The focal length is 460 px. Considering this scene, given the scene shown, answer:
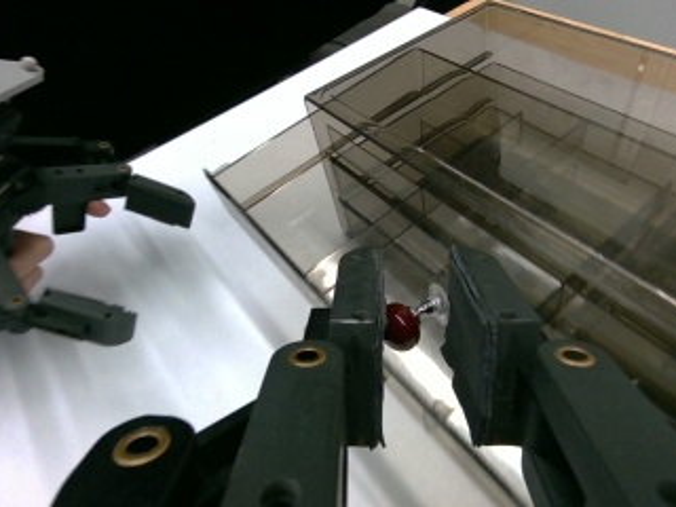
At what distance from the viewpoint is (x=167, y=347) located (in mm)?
285

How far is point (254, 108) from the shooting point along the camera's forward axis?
44.6cm

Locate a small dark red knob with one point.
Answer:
[402, 324]

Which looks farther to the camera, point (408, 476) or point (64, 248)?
point (64, 248)

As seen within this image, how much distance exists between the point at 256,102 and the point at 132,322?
0.944 ft

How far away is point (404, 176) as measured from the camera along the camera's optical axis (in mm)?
206

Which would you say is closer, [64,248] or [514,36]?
[514,36]

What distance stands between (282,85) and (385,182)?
289 mm

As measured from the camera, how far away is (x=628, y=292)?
5.17 inches

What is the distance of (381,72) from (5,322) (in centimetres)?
21.3

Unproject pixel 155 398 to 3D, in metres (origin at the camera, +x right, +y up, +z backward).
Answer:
(-0.101, -0.081, -0.264)

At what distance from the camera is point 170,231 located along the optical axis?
35.5cm

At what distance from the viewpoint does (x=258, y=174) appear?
237 millimetres

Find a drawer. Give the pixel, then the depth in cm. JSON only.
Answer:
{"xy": [277, 199], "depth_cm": 24.9}

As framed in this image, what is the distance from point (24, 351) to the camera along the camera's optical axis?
1.011 ft

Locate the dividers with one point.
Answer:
[581,199]

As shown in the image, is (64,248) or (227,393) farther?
(64,248)

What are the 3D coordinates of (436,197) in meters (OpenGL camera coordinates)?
(0.043, 0.024, -0.195)

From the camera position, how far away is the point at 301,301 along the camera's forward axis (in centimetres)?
28.6

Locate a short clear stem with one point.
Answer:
(434, 307)

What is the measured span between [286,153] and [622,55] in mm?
178
